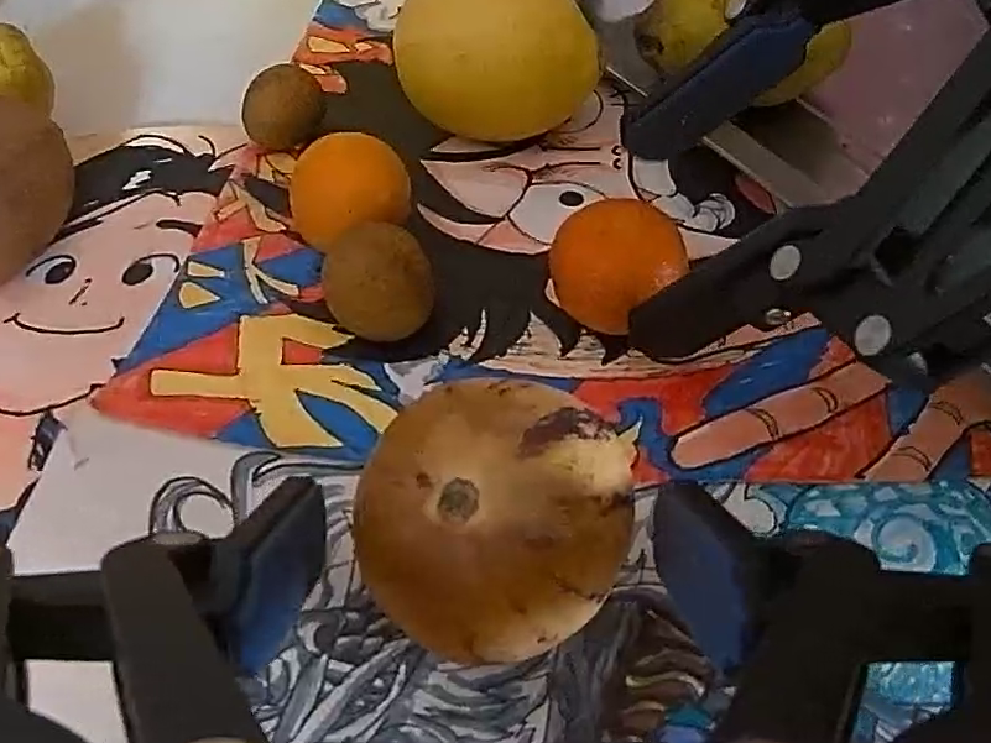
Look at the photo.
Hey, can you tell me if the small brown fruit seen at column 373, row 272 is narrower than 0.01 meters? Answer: No.
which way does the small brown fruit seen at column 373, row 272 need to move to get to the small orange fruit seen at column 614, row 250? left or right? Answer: Right.
